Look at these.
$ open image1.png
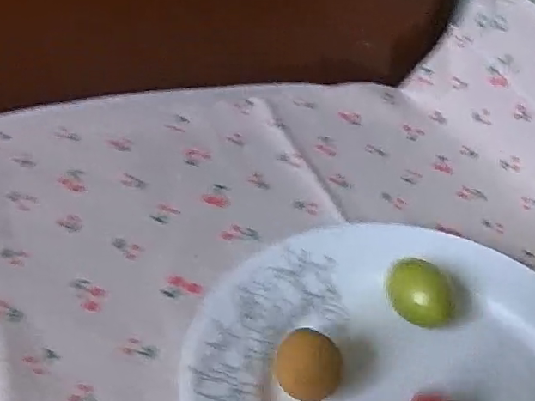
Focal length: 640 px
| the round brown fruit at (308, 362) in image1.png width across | 29 millimetres |
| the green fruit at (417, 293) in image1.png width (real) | 34 millimetres |
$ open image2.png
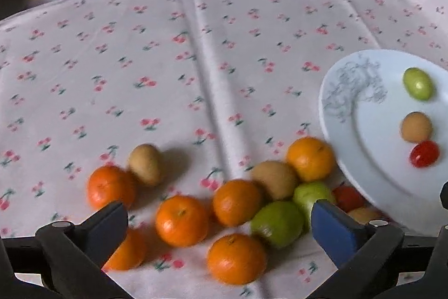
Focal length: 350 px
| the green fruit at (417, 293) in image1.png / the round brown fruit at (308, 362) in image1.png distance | 67 millimetres |
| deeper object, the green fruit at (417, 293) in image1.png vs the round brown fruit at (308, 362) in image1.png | the green fruit |
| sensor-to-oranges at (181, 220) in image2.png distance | 200 millimetres |
